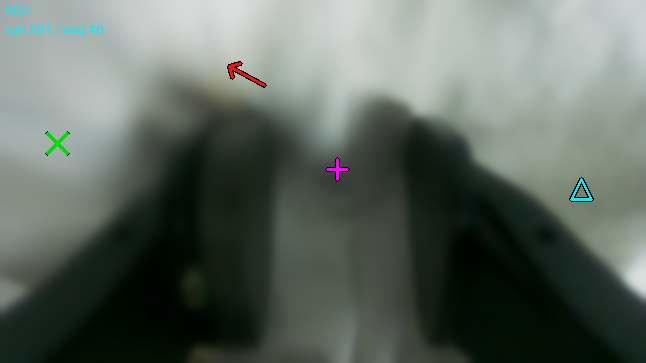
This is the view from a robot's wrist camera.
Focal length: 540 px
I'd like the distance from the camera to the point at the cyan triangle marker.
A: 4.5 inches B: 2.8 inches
A: 4.5 inches
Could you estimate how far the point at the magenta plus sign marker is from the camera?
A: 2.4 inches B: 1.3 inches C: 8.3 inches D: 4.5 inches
D: 4.5 inches
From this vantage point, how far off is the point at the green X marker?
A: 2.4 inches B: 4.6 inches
B: 4.6 inches
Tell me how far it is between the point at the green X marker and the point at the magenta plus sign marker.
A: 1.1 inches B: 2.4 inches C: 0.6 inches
B: 2.4 inches
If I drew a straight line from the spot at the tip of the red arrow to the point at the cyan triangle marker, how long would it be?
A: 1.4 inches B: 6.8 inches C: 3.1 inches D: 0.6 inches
C: 3.1 inches
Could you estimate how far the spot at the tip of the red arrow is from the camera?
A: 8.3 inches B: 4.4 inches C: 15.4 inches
B: 4.4 inches
